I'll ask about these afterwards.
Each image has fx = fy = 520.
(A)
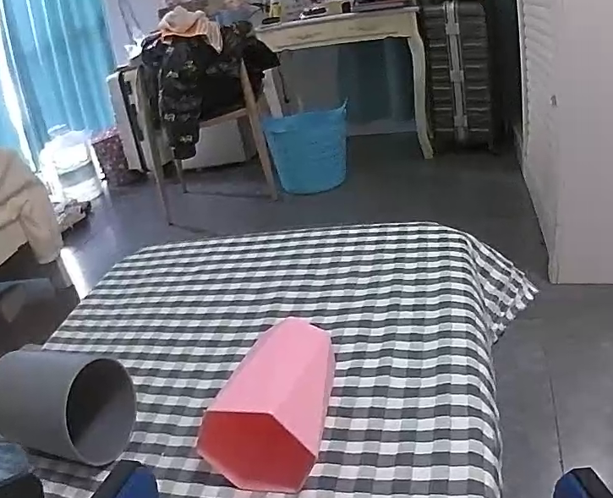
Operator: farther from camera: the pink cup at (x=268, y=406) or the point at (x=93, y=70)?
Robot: the point at (x=93, y=70)
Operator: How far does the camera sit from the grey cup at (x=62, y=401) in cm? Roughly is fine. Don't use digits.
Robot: twenty-eight centimetres
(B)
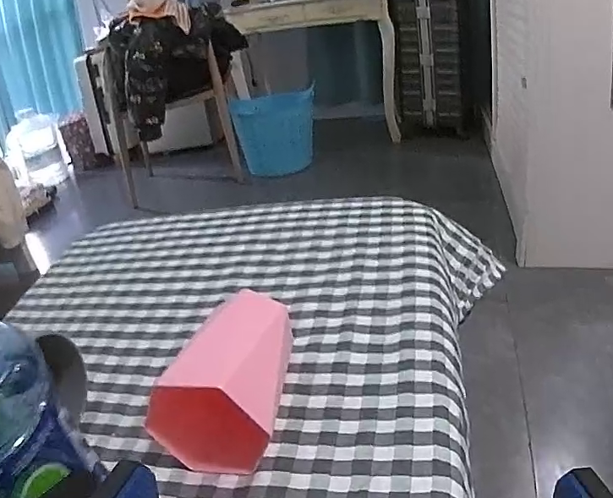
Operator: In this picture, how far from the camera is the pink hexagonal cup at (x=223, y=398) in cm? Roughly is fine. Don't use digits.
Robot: twenty-three centimetres
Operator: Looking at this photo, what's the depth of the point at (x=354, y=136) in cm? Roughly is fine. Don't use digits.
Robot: two hundred forty-two centimetres
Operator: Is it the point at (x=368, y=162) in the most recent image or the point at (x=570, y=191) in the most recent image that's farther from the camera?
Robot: the point at (x=368, y=162) in the most recent image
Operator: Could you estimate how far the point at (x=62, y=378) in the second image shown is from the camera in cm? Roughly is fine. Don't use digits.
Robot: thirty centimetres
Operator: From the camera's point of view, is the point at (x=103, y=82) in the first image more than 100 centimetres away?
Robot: yes
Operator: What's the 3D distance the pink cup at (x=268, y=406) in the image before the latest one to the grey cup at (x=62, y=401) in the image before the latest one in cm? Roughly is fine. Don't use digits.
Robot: thirteen centimetres
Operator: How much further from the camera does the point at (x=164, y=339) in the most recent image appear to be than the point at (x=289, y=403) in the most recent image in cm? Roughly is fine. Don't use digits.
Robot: eight centimetres
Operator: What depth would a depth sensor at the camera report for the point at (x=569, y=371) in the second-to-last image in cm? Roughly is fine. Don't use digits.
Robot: ninety-seven centimetres
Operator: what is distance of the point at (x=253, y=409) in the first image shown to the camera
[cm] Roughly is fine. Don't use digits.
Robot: twenty-four centimetres
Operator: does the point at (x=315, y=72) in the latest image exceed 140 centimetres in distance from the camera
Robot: yes
